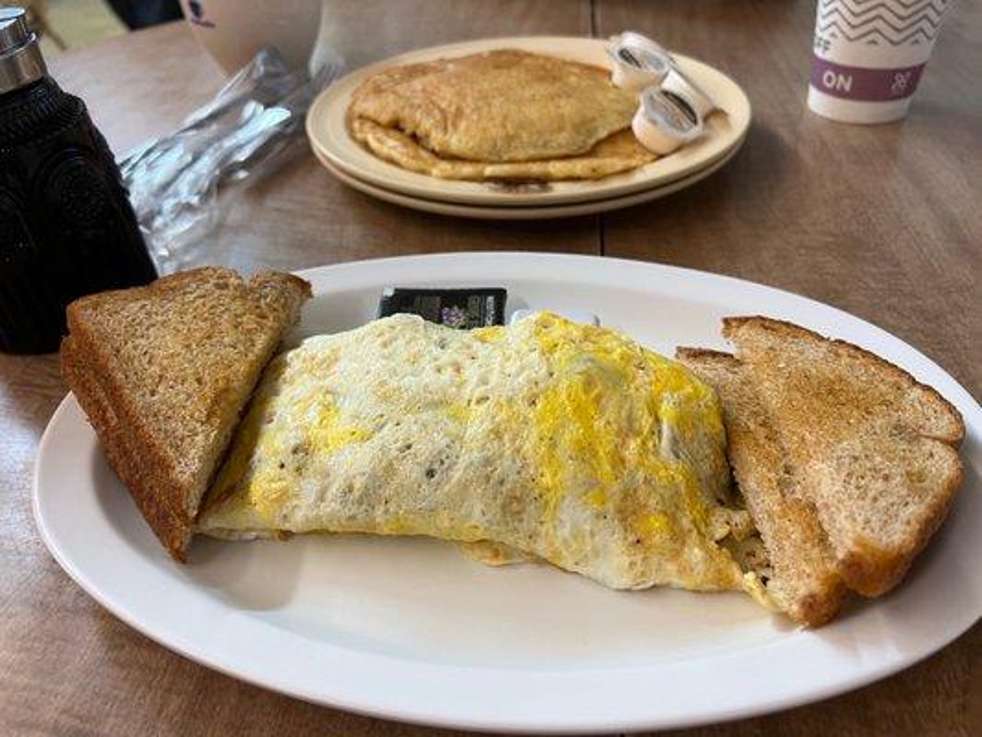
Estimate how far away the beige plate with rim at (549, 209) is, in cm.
37.8
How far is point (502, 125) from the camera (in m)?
0.425
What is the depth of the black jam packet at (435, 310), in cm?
31.4
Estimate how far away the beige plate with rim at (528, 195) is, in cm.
40.1
